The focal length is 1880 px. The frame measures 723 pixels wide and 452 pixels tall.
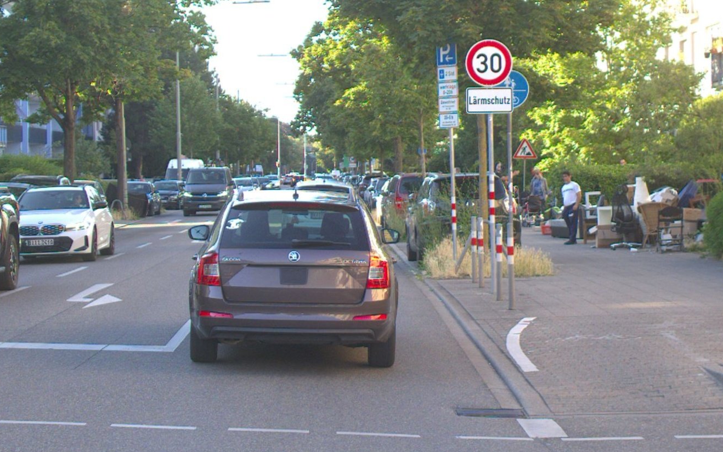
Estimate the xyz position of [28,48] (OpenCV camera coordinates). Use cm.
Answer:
(-952, -504, 5346)

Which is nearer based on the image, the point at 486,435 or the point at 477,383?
the point at 486,435

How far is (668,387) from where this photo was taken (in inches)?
565

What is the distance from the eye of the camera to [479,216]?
3071 centimetres

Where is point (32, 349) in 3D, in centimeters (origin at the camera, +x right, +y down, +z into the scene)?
(-293, 109, 1674)

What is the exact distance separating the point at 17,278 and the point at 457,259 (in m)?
7.27

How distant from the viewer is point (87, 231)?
114 ft

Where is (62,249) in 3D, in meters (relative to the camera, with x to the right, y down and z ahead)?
(-5.53, 0.43, 34.72)

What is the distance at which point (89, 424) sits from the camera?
11.9 metres

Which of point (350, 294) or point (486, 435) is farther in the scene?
point (350, 294)

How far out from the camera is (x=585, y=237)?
39775 millimetres

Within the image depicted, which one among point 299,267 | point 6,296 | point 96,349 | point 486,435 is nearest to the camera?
point 486,435

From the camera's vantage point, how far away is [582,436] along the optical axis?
12.2 meters

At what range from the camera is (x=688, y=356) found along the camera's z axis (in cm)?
1609

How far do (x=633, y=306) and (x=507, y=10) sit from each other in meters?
10.1

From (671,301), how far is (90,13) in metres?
34.2

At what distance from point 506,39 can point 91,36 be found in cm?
2684

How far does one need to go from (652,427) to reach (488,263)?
14189mm

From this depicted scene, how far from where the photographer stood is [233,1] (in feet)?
193

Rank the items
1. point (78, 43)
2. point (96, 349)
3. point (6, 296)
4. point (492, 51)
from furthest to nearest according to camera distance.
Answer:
point (78, 43) > point (492, 51) > point (6, 296) > point (96, 349)

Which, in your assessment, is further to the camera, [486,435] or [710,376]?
[710,376]

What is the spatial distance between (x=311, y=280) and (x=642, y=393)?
268 cm

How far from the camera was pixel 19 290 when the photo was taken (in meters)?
25.3
